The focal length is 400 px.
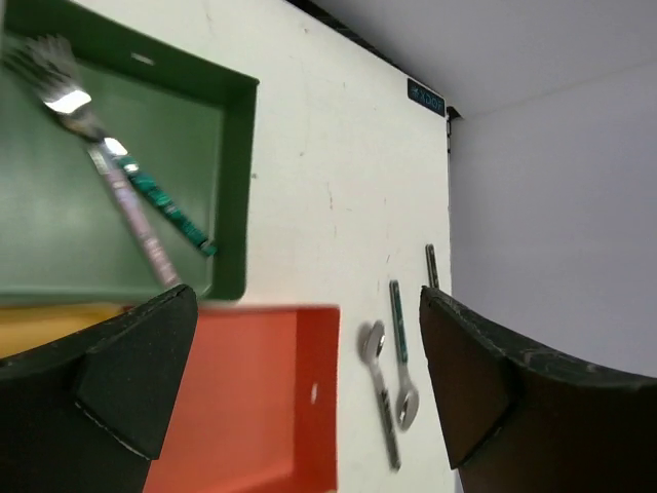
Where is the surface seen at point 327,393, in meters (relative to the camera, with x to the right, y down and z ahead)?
(0.007, 0.144, 0.404)

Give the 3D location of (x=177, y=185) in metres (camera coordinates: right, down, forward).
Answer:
(-0.130, -0.059, 0.364)

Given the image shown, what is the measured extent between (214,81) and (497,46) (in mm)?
415

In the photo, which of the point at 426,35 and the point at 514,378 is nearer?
the point at 514,378

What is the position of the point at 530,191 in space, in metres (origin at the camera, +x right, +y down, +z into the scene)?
(0.341, -0.096, 0.651)

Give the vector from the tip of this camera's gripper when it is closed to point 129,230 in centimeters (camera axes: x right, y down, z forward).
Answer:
(-15.4, -3.3, 18.5)

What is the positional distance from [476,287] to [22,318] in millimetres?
648

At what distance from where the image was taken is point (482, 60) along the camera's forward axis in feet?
1.916

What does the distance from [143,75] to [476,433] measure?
0.364 m

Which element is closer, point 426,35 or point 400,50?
point 426,35

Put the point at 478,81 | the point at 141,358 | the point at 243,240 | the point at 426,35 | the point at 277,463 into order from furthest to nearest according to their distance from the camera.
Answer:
the point at 478,81
the point at 426,35
the point at 277,463
the point at 243,240
the point at 141,358

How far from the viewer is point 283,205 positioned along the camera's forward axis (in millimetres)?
448

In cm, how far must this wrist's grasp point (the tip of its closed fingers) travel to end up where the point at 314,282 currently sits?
32.2

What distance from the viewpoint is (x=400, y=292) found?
58.0 centimetres

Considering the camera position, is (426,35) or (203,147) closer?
(203,147)

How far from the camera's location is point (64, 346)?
0.289 feet

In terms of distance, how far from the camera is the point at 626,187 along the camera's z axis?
1.822 ft

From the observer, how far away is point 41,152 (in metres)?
0.295

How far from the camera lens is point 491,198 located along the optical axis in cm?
69.9

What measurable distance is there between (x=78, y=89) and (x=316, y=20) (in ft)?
1.054

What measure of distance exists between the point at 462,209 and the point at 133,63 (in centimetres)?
58.8

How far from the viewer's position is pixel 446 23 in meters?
0.517

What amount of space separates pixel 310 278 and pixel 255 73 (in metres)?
0.234

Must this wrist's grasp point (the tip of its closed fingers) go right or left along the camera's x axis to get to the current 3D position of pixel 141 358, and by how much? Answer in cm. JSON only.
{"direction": "left", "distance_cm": 4.2}

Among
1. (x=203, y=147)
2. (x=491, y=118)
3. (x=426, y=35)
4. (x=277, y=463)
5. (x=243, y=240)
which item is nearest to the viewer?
(x=243, y=240)

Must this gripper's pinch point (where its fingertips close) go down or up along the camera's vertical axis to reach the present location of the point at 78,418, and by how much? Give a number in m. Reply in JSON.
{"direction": "down", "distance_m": 0.017}

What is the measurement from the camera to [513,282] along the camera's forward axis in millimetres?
659
